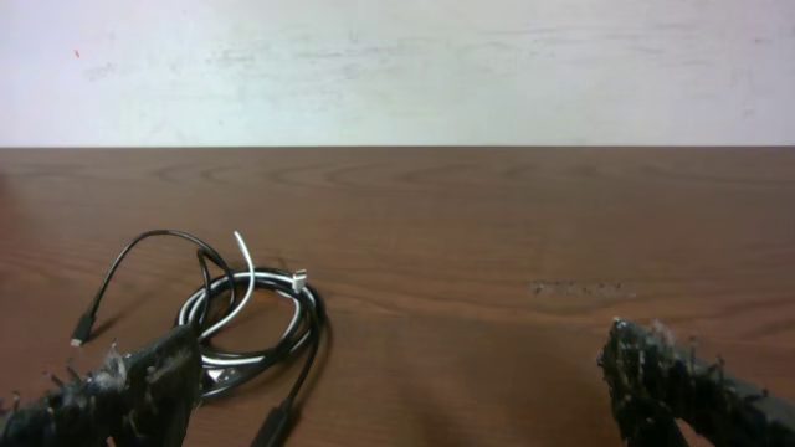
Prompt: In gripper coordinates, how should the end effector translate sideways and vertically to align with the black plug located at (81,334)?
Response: 26.2 cm to the left, then 15.3 cm down.

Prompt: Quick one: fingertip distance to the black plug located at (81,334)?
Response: 35.8 cm.

